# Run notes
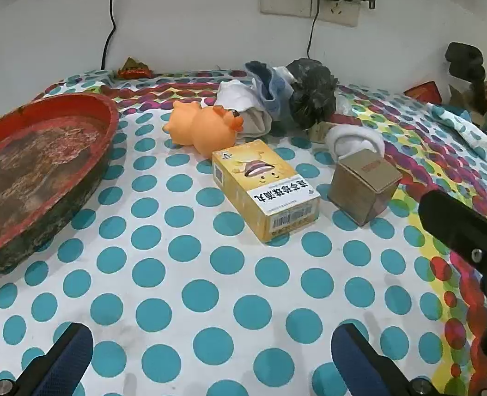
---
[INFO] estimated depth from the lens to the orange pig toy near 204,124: 25.7 centimeters
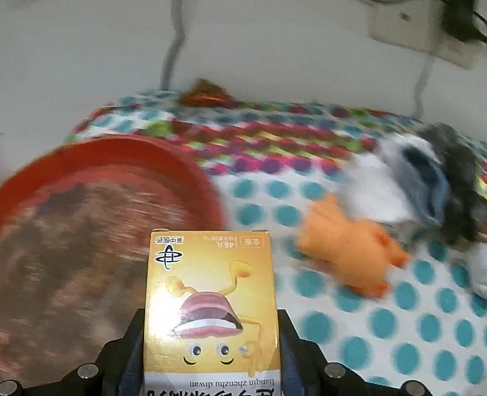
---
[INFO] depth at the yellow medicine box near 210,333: 9.4 centimeters
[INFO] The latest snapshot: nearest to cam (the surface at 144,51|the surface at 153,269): the surface at 153,269
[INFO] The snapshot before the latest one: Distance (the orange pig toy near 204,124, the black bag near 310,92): 11.5 centimeters
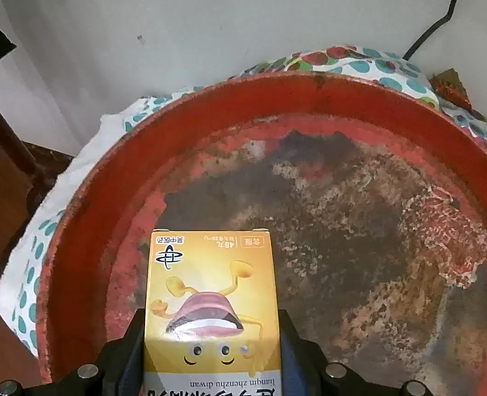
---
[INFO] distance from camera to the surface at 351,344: 12.7 centimeters
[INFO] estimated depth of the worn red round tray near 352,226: 17.3 centimeters
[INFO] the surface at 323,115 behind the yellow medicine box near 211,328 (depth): 14.1 centimeters
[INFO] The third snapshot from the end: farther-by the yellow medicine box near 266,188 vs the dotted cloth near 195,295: 3.3 centimeters
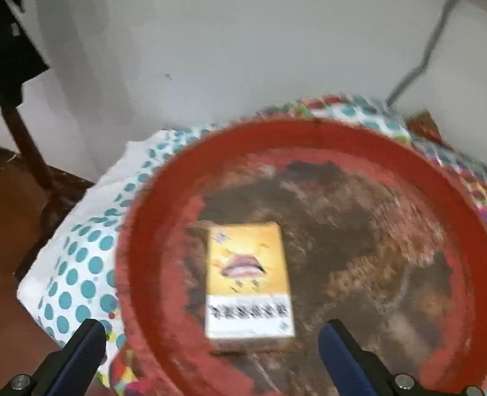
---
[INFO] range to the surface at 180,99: 61.4 centimeters
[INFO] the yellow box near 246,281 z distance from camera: 17.2 centimeters
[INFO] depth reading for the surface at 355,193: 28.1 centimeters
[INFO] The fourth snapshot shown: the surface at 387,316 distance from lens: 18.2 centimeters
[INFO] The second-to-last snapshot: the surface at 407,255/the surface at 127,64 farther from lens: the surface at 127,64
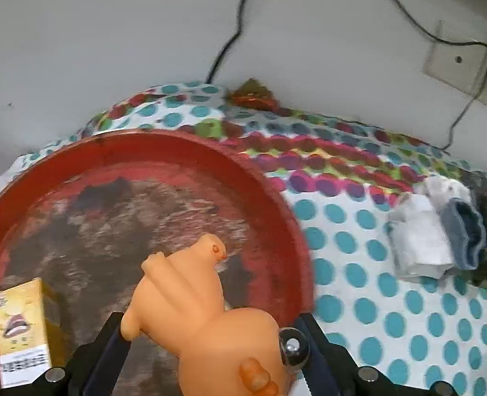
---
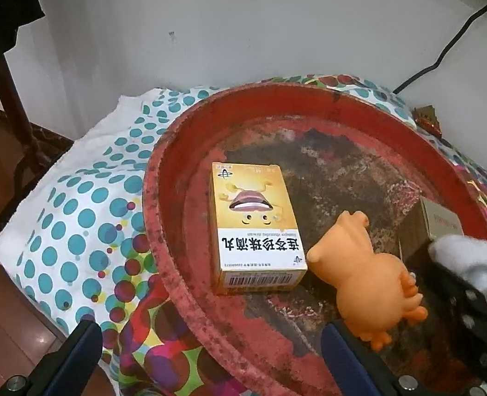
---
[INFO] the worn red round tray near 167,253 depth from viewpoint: 13.9 centimeters
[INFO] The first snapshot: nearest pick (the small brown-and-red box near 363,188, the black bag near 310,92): the small brown-and-red box
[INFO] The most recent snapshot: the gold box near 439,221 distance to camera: 18.8 centimeters
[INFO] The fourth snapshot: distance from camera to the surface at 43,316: 31.3 centimeters
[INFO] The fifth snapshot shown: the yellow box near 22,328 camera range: 14.9 centimeters
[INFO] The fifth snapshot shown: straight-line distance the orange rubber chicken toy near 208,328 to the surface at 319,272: 16.9 centimeters
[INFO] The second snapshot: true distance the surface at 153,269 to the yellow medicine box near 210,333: 3.4 centimeters
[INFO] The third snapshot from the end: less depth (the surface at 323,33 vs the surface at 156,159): the surface at 323,33
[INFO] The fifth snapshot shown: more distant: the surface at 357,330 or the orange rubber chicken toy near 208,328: the surface at 357,330
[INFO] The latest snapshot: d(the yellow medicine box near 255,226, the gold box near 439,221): 15.2 centimeters
